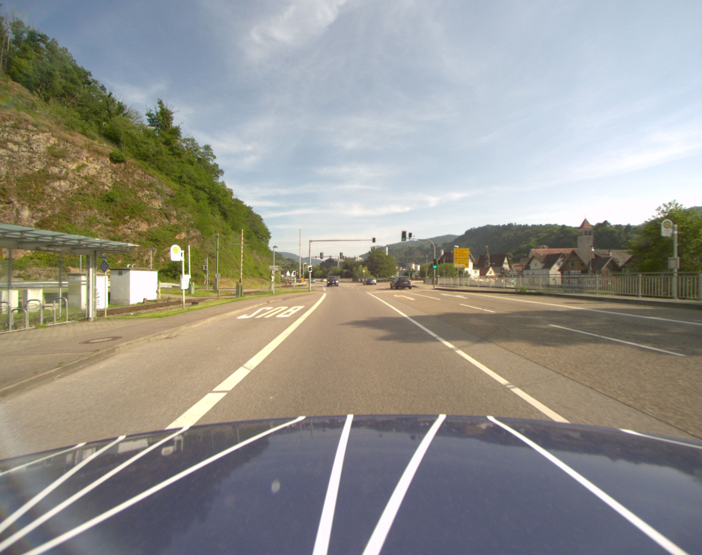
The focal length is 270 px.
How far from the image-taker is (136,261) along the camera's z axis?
43.0m

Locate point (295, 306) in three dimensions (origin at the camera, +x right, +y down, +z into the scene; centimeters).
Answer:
(-323, 172, 1603)

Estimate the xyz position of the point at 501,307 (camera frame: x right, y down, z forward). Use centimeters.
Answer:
(695, 138, 1258)

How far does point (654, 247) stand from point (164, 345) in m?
24.9

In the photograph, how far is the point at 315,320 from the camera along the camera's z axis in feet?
35.1

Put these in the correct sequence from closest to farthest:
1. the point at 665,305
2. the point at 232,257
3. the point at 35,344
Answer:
the point at 35,344
the point at 665,305
the point at 232,257

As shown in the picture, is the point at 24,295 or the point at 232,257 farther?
the point at 232,257

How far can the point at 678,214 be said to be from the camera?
1618 centimetres

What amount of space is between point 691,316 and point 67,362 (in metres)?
17.2

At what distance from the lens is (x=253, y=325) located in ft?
33.4

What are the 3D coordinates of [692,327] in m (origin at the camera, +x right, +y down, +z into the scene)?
(9.26, 1.35, 7.38)

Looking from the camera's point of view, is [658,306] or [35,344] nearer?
[35,344]

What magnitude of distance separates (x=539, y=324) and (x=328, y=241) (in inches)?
1017

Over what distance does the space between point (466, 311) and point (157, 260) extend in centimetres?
5101

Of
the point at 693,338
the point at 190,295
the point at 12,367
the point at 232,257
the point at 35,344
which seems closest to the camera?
the point at 12,367

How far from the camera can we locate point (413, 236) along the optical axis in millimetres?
31953

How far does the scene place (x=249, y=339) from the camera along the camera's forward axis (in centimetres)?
775

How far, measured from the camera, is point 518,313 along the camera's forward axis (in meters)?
10.8

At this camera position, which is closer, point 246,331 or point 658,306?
point 246,331

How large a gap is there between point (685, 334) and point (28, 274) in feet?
173

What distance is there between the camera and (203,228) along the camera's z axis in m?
55.9

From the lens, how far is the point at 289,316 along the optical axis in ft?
39.6

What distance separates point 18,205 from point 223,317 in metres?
44.7
